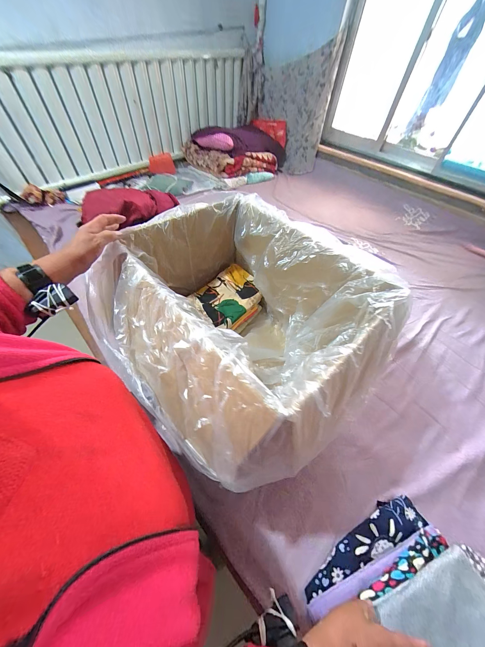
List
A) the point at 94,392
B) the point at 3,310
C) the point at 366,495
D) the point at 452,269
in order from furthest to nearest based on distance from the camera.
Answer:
1. the point at 452,269
2. the point at 366,495
3. the point at 3,310
4. the point at 94,392

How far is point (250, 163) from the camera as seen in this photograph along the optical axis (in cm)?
159.3

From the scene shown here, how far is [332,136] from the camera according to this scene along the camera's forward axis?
1.752 meters

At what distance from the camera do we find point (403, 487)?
1.876ft

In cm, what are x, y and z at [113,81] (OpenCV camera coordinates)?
(-71.1, -132.6, 126.8)

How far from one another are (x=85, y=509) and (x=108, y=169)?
182.9 centimetres

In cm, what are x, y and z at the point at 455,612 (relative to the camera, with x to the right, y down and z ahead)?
(35.3, 47.8, 38.2)

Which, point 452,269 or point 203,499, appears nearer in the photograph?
point 203,499

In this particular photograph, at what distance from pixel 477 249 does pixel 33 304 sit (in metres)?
1.955

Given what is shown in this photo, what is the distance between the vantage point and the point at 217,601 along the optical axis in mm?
477

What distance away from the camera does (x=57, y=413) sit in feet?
0.728

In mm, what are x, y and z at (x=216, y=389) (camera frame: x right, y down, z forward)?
(-40, 100, 350)

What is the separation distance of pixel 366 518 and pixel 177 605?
50.6 cm

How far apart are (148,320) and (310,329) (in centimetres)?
37.6

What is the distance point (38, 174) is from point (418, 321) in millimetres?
1973

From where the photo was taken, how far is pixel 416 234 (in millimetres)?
1401

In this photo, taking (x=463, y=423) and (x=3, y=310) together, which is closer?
(x=3, y=310)

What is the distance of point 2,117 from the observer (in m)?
1.053

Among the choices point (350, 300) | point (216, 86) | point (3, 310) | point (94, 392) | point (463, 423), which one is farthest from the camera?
point (216, 86)

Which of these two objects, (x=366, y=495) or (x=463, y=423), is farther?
(x=463, y=423)

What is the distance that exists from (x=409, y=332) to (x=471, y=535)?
1.909 feet

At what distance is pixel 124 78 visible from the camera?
1.274 m

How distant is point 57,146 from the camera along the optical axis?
1243 mm
